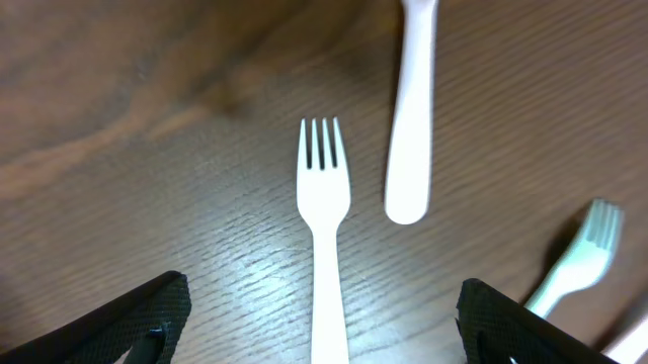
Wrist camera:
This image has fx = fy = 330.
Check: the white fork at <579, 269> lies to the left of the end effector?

No

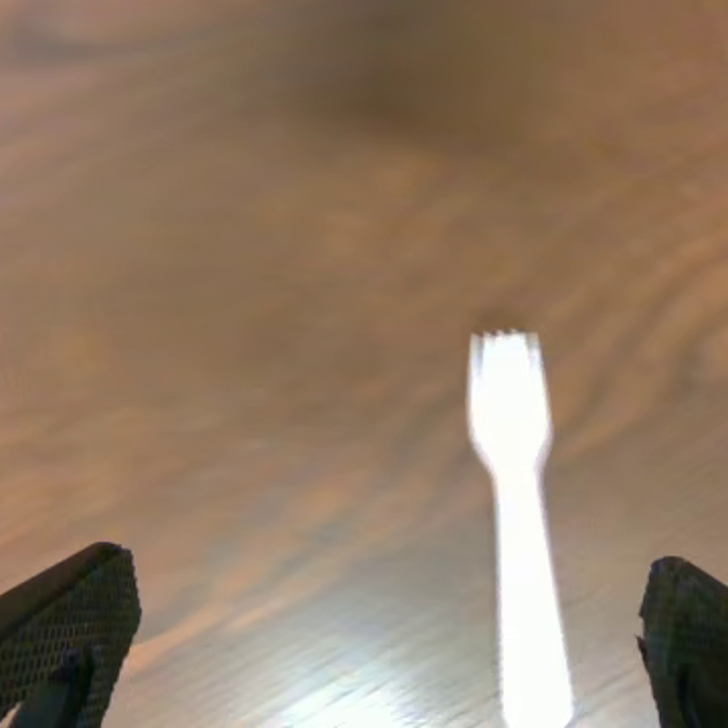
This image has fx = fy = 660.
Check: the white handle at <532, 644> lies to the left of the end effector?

No

